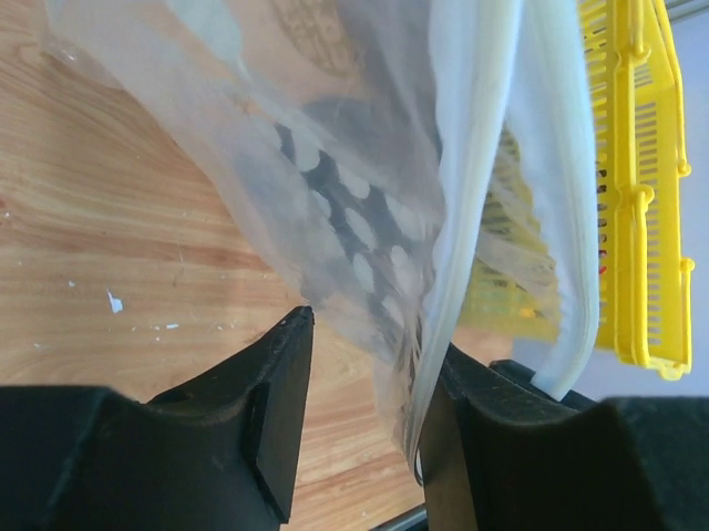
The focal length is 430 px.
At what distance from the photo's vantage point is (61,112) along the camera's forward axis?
0.267m

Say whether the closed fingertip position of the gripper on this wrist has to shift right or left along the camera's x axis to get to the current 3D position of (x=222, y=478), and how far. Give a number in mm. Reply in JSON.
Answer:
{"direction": "left", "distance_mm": 19}

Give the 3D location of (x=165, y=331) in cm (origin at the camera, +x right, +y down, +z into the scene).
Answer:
(-14.0, 4.4, 30.9)

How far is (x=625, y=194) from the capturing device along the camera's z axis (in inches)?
15.21

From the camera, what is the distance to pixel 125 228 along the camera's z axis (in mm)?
292

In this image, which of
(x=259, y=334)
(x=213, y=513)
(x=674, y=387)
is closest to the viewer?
(x=213, y=513)

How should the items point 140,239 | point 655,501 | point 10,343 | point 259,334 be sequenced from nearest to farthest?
1. point 655,501
2. point 10,343
3. point 140,239
4. point 259,334

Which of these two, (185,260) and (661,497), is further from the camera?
(185,260)

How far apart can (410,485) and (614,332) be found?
0.291 m

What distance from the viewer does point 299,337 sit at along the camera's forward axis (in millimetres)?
119

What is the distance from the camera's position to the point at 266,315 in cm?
37.3

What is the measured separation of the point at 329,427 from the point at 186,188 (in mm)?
255

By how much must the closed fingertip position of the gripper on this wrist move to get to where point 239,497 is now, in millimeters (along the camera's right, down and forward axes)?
(-19, 18, -81)

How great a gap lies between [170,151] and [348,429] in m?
0.307

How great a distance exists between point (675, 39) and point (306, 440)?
2.653ft

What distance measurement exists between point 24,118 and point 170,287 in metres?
0.133

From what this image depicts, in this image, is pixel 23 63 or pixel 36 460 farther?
pixel 23 63

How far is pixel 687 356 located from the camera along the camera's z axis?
1.887ft

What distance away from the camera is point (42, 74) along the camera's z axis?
0.261 meters

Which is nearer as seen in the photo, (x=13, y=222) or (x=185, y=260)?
(x=13, y=222)

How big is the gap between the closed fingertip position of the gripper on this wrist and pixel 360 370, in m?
0.319

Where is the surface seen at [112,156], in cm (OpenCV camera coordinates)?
(-16.7, -7.6, 28.8)

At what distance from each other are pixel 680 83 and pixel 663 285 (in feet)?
1.008

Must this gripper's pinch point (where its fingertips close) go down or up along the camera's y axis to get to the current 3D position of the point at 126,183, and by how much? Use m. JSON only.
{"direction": "up", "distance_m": 0.078}

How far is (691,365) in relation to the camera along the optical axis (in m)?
0.615

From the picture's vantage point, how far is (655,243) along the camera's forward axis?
0.626 m

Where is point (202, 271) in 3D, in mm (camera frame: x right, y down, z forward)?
(-122, 2, 331)
